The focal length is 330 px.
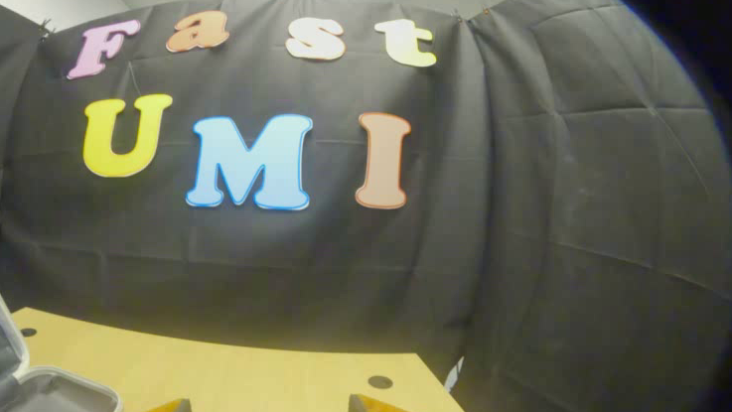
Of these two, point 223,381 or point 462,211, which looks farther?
point 462,211

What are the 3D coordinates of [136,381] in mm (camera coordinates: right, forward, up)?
(-401, 379, -360)

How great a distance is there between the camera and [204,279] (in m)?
0.777

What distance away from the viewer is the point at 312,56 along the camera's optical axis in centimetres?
92.4

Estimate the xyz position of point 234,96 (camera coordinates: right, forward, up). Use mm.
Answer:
(-365, 859, 393)

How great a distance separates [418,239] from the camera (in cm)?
92.4

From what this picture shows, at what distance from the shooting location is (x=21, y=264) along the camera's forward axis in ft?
1.974

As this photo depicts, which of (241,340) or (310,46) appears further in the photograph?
(310,46)

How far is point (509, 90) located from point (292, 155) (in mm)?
736

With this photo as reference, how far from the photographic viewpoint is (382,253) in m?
0.902

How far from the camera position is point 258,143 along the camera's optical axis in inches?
33.53

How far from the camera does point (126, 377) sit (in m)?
0.379

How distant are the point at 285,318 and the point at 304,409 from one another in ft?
1.332

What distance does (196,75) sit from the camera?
2.770 ft

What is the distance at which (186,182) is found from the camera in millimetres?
799

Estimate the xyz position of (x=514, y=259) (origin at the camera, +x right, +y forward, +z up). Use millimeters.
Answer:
(422, 804, -141)

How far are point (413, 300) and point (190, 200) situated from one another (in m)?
0.730

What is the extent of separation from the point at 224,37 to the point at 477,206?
1.015 m

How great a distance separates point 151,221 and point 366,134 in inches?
27.26

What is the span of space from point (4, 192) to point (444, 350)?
1.742m

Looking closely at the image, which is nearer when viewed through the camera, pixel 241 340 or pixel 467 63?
pixel 241 340
